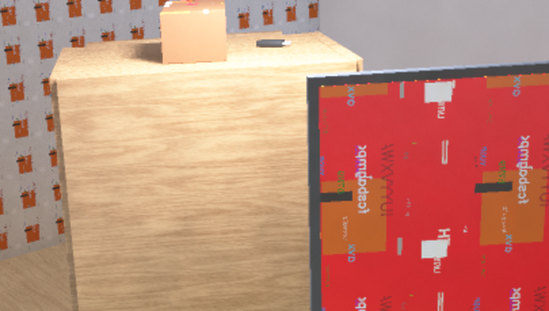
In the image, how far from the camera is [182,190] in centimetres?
89.4

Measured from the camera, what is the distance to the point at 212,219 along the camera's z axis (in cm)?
90.5

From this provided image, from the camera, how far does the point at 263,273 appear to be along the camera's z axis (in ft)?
3.039

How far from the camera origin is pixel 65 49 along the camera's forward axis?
1035 mm

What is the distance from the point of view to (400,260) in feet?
2.698

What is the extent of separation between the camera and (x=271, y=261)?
36.39 inches

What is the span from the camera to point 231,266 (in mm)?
919
